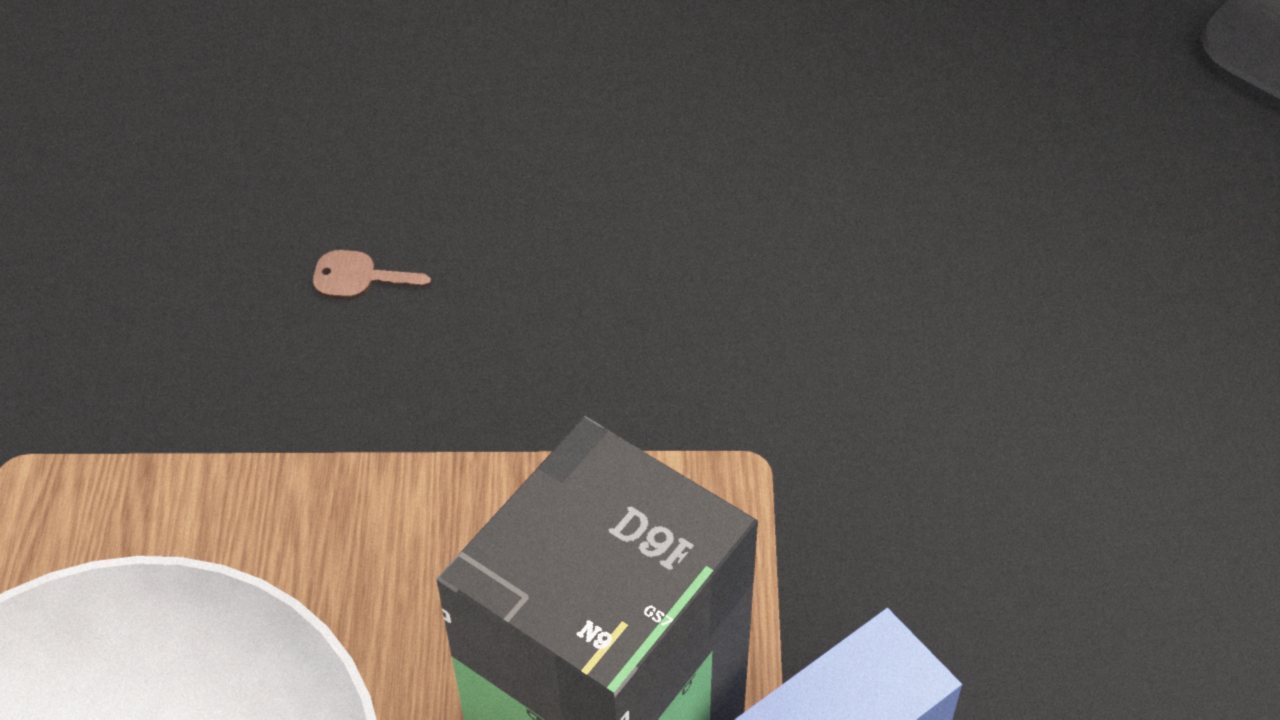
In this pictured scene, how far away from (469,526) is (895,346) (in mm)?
187

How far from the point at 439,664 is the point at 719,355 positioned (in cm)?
17.3

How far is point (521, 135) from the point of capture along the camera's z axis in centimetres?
83.0

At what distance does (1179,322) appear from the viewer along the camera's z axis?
2.503 ft

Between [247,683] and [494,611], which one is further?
[247,683]

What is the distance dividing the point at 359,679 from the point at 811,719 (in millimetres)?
151

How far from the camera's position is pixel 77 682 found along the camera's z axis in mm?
658

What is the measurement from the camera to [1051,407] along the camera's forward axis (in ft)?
2.42

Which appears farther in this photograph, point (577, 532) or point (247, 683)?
point (247, 683)

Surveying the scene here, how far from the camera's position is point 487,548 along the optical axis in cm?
55.0

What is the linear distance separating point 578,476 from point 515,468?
0.530 feet

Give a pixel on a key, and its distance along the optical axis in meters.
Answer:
(357, 275), 0.779 meters

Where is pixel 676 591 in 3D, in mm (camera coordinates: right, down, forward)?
(11, 67, 541)

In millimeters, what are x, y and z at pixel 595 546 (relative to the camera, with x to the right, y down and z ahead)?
(-13, 55, 550)

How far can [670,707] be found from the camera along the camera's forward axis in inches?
22.63

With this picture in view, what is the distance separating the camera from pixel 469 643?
565mm

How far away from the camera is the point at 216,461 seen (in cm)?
72.7

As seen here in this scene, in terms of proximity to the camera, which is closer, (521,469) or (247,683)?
(247,683)
